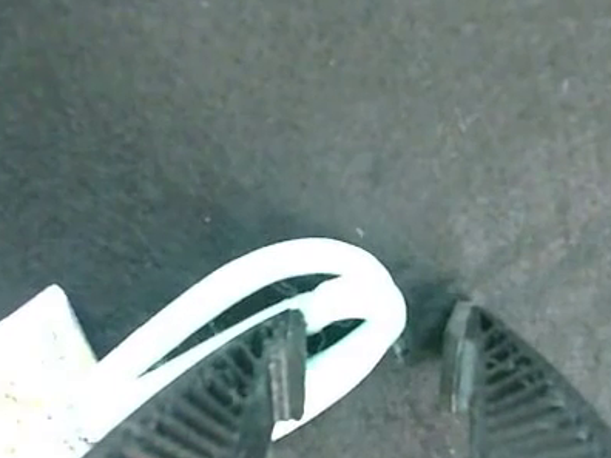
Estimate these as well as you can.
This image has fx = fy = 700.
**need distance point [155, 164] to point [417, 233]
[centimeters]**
4.8

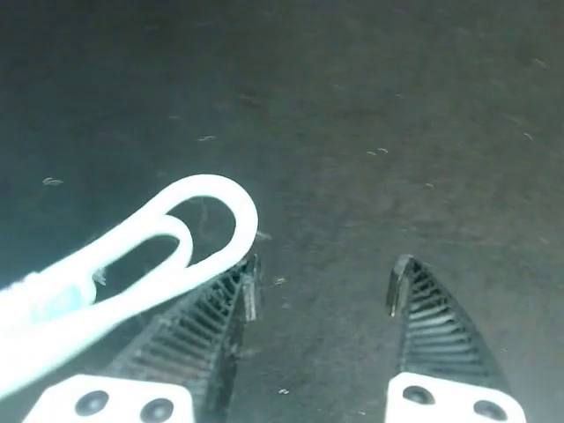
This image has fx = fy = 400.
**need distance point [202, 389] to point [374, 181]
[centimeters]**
17.5

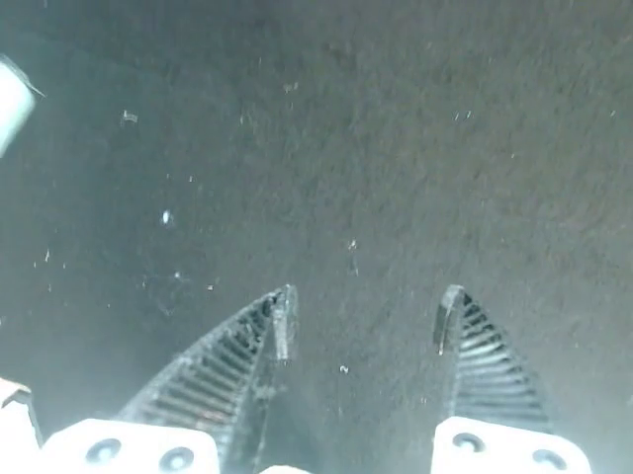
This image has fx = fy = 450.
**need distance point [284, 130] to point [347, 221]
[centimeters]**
6.5

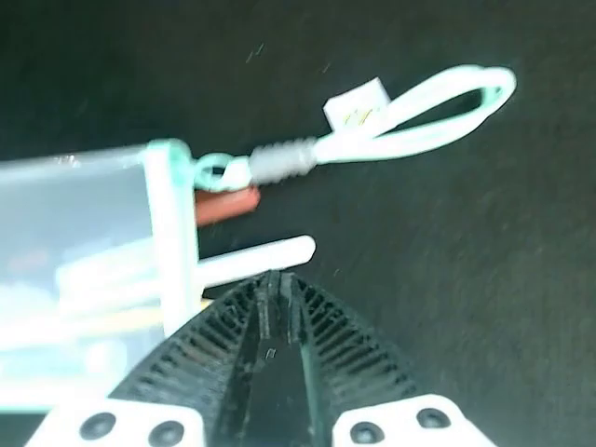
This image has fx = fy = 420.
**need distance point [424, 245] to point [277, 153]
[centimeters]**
9.1

